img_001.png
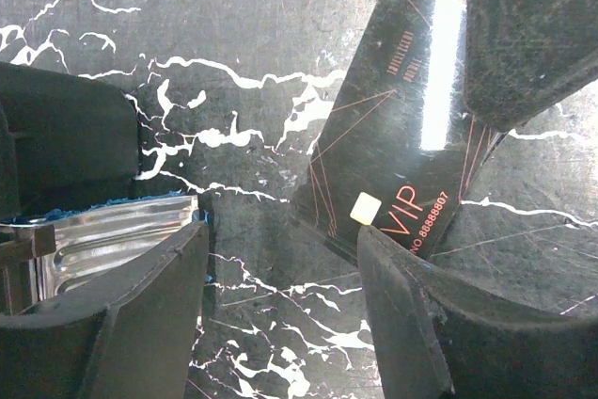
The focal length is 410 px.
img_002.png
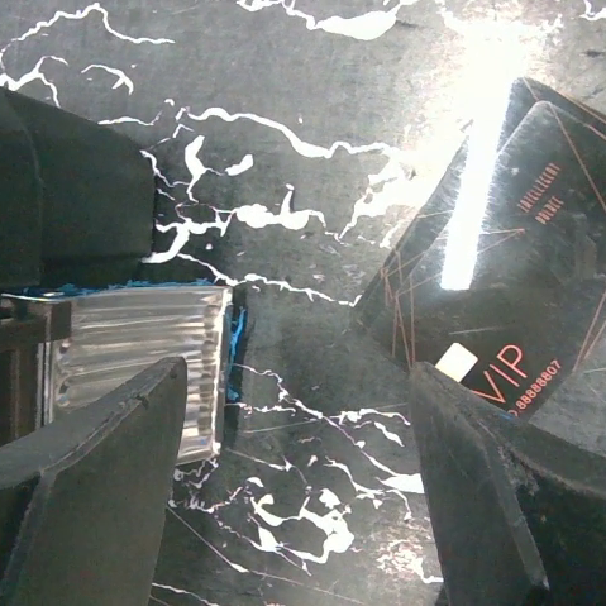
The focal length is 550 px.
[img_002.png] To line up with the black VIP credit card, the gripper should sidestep right.
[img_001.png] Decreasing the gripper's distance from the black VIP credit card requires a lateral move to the right.
